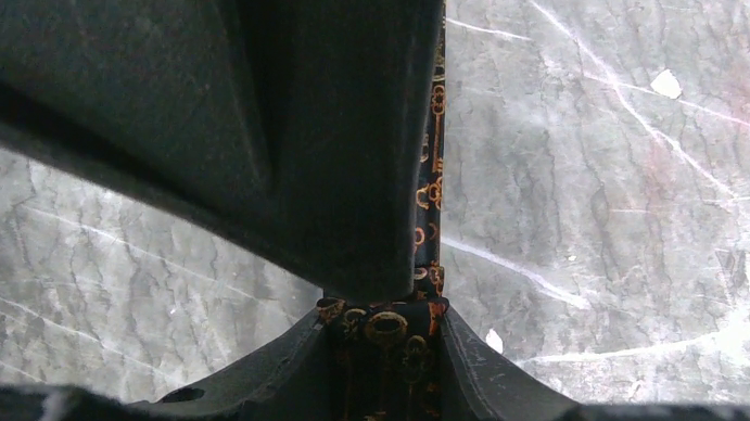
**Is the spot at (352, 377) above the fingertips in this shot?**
No.

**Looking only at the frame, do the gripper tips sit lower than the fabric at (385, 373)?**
No.

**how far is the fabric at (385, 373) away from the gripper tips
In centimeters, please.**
The fingertips are 2.7 centimetres from the fabric at (385, 373).

